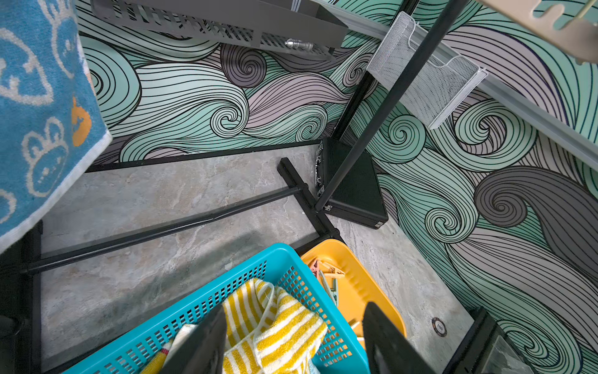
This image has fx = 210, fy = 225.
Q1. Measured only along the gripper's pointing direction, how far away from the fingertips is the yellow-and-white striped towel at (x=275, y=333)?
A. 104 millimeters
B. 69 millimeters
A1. A

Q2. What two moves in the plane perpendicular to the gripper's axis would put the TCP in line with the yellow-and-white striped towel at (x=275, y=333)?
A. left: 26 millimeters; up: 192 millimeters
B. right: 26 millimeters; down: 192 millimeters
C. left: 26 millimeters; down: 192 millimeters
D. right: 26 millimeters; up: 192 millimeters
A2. C

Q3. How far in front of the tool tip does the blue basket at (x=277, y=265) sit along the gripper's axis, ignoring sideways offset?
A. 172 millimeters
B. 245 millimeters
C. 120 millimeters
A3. B

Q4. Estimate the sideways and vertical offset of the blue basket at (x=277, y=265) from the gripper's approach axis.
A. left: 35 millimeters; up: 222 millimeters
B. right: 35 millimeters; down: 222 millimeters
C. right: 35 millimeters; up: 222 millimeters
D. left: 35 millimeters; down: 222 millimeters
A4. D

